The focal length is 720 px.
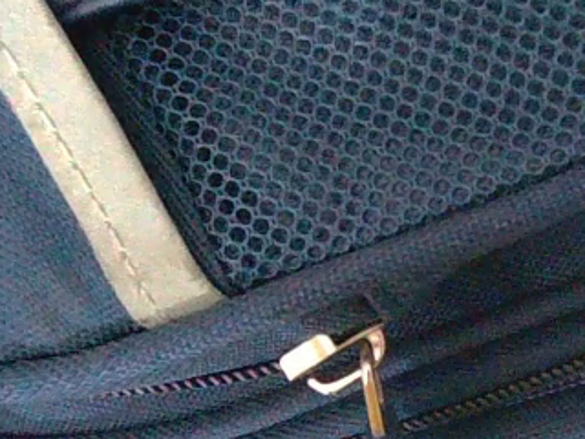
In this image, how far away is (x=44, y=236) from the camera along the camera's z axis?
104 millimetres

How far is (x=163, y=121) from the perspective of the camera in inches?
4.02

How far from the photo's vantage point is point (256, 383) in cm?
10.9

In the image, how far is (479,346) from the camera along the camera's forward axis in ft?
0.35

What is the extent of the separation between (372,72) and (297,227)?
0.92 inches

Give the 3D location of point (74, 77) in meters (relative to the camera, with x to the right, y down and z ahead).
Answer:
(-0.028, -0.019, 0.099)

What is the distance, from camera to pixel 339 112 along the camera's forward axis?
0.10m

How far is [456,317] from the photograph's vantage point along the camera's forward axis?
0.11 m

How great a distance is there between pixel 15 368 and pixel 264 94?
5.3 centimetres

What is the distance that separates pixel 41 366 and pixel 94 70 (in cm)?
4.2

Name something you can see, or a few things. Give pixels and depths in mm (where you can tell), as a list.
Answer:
- metal slider (335, 355): 101 mm
- mesh pocket (507, 11)

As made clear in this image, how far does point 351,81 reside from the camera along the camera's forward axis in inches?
3.77

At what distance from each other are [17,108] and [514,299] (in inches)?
2.96

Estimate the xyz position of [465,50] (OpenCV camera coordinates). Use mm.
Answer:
(23, -22, 92)

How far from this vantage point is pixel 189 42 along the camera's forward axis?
10.1 centimetres
